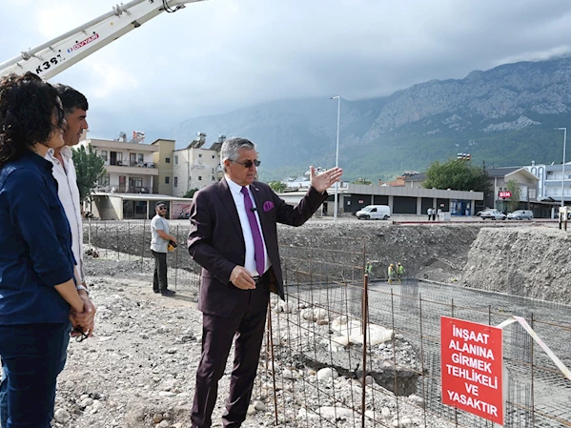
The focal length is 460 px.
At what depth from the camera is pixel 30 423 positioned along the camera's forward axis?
5.43ft

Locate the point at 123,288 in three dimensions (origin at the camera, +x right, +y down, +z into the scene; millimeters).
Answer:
(-2927, 1344, 8168)

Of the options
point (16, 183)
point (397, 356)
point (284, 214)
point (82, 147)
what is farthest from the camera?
point (82, 147)

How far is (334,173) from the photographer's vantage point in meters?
2.79

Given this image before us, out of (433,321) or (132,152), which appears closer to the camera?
(433,321)

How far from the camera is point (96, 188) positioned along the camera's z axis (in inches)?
1430

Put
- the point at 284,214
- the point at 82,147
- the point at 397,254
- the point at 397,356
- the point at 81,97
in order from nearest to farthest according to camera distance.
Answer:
the point at 81,97 < the point at 284,214 < the point at 397,356 < the point at 397,254 < the point at 82,147

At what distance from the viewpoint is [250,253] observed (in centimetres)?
255

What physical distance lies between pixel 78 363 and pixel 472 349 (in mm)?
3474

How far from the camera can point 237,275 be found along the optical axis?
2317 mm

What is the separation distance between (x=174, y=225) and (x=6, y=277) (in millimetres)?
21125

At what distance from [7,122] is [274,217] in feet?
4.87

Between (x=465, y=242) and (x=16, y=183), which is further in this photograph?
(x=465, y=242)

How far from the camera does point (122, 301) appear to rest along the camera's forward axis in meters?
6.69

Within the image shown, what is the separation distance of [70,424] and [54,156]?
1.82 metres

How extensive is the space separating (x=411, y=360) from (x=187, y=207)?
29.7 meters

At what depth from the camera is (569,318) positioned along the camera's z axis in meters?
14.1

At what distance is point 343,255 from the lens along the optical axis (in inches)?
922

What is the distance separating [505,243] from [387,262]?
7.06 m

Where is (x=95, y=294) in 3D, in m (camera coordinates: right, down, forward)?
(-3.04, 1.28, 7.22)

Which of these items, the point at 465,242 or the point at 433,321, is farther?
the point at 465,242

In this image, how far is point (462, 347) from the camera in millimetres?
1999

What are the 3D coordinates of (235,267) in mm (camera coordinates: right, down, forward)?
(-253, 272, 2343)
